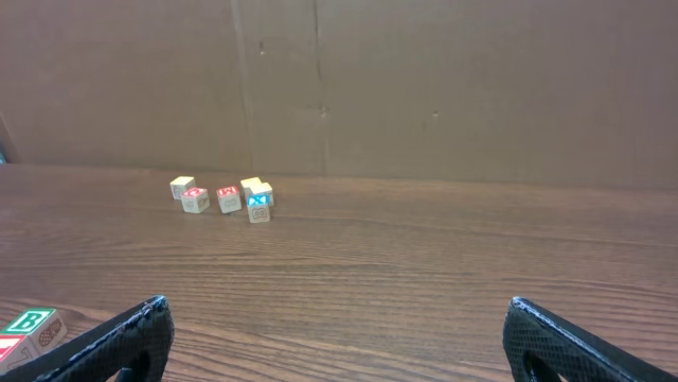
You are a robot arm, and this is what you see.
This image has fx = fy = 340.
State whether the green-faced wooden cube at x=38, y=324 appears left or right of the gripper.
Left

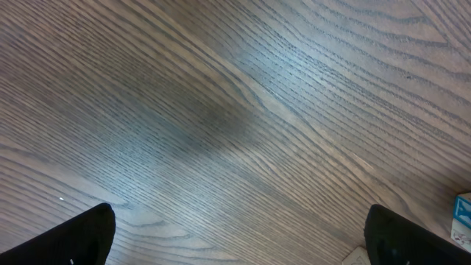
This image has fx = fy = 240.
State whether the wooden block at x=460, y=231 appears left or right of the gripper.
Right

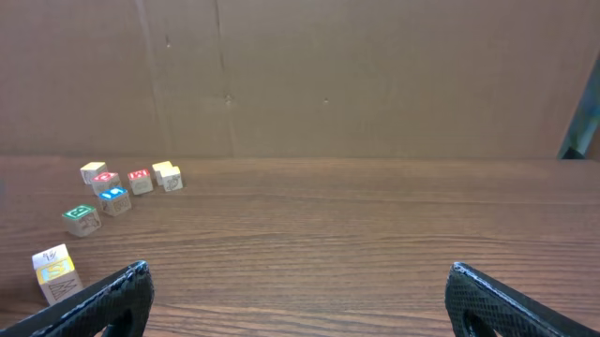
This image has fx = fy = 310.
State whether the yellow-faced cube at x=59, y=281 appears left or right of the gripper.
Left

